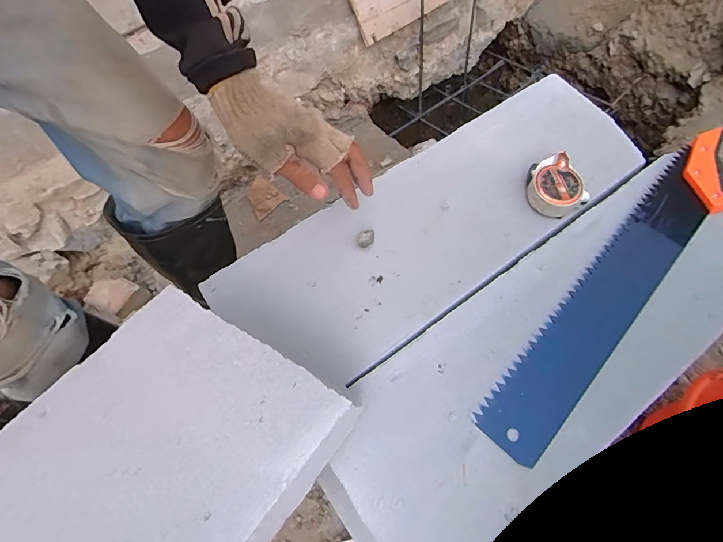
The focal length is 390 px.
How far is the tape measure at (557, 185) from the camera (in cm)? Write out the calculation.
Edges: (540, 161), (568, 215)
Actual size: about 7.8 cm
Size in pixels = sqrt((568 - 540)^2 + (215 - 161)^2) = 61 px
Depth = focal length * actual size / size in pixels = 390 * 7.8 / 61 = 49.9 cm
